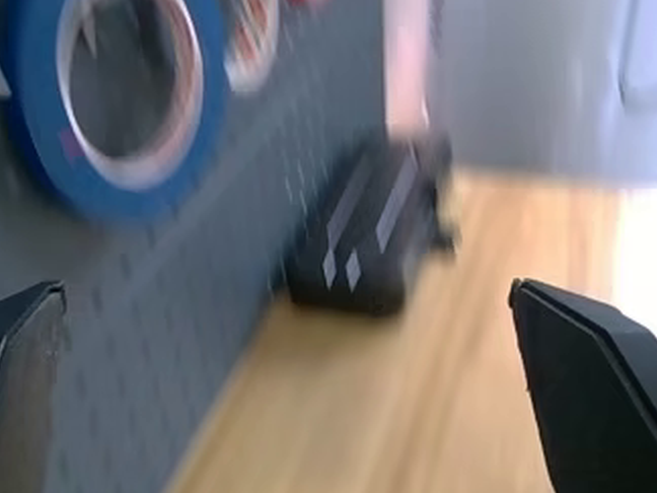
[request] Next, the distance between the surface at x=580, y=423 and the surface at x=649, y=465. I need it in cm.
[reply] 1.9 cm
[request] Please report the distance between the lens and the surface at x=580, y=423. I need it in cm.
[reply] 11.0 cm
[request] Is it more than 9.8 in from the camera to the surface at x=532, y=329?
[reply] No
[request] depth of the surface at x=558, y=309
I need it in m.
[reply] 0.120 m
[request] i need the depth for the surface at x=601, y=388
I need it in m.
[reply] 0.104 m
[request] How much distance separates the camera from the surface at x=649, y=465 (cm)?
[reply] 9.2 cm
